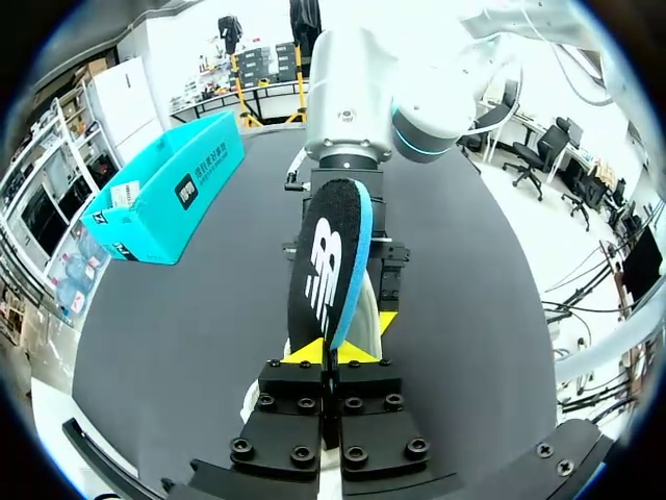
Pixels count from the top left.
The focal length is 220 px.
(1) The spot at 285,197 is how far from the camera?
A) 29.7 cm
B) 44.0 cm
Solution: B)
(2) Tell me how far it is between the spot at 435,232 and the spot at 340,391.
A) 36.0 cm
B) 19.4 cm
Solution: A)
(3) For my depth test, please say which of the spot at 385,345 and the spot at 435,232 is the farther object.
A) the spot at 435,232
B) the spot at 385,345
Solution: A)
